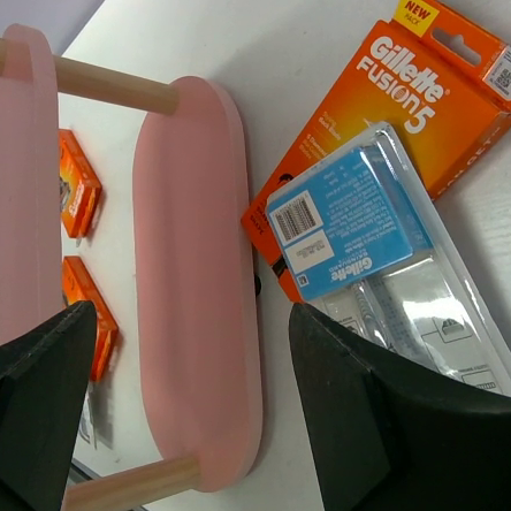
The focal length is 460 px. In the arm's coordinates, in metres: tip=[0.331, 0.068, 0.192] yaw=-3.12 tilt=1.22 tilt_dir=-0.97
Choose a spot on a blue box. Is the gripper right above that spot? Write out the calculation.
Blue box: at (345, 222)
Going straight down, the gripper lands at: (449, 285)
Error right in the picture ≈ -0.043 m
Error up in the picture ≈ 0.036 m
Picture right, in the arm's axes = (cos(yaw), sin(yaw)) = (cos(-3.12), sin(-3.12)) = (-1.000, -0.022)
Picture up, in the arm's axes = (-sin(yaw), cos(yaw)) = (0.022, -1.000)
Move = error right · picture right + error up · picture up = -0.043 · (-1.000, -0.022) + 0.036 · (0.022, -1.000) = (0.044, -0.035) m
Goal = tip + move = (0.331, 0.068) + (0.044, -0.035) = (0.375, 0.033) m
Length of the move = √(0.044² + (-0.035)²) = 0.056 m
Lined up (within 0.02 m)? 0.056 ≥ 0.02, so no
